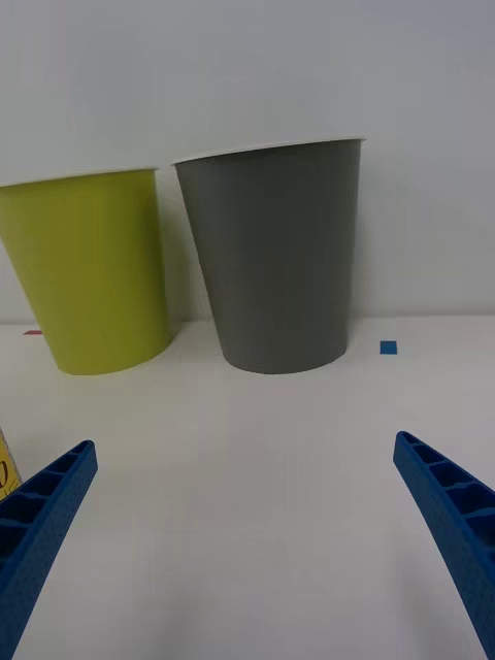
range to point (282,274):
40.0 centimeters
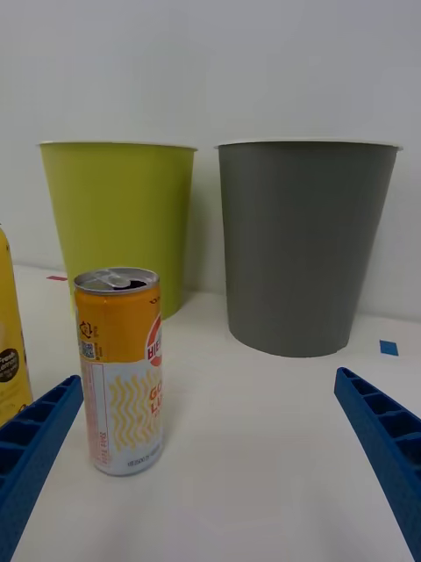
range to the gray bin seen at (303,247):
34.8 centimeters
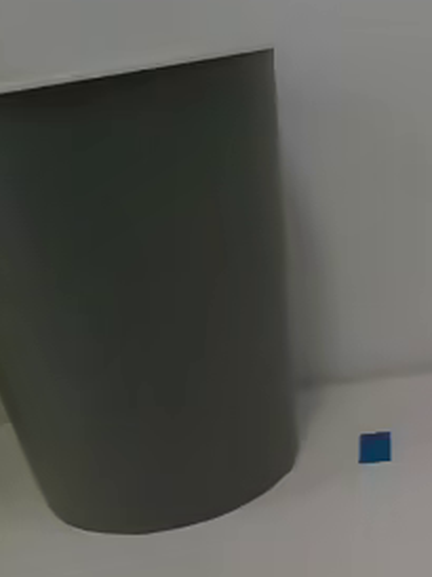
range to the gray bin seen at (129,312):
39.8 centimeters
